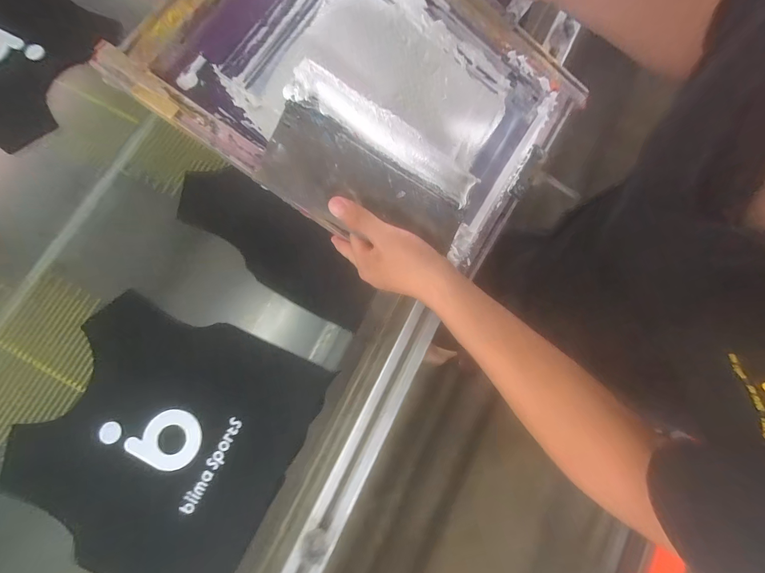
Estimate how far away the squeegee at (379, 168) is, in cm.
34.8
